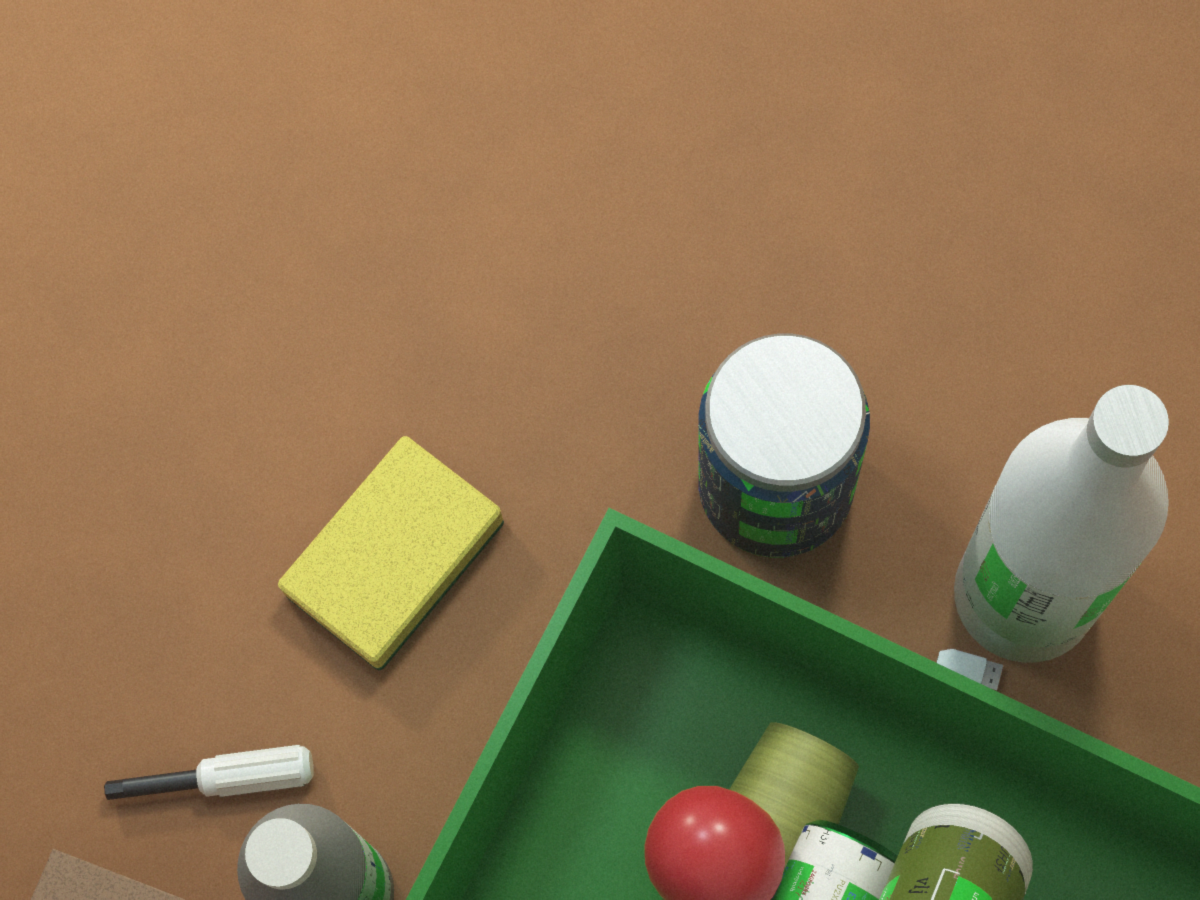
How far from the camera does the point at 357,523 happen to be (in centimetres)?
119.1

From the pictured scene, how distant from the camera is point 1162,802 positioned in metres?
1.069

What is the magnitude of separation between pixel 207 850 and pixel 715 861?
29.7 cm

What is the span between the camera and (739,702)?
1.178 m

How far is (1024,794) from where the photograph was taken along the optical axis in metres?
1.158

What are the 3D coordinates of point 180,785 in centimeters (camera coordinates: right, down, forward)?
(-21.9, 17.5, 116.6)

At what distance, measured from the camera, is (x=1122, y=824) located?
115.2 centimetres

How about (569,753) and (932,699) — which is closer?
(932,699)

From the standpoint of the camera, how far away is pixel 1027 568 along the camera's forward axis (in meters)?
1.023

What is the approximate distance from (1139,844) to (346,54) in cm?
62.5

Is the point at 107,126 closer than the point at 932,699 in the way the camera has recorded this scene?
No

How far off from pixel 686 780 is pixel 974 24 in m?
0.468

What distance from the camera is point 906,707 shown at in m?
1.146

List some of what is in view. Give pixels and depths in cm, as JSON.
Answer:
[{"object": "jar", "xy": [781, 444], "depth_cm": 108.1}, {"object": "bottle", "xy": [310, 859], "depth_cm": 99.2}]

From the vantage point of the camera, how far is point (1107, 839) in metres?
1.150

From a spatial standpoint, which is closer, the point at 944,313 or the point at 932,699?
the point at 932,699

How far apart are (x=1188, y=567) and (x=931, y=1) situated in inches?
14.17

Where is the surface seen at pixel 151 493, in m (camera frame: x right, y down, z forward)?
(-0.246, 0.024, 1.228)
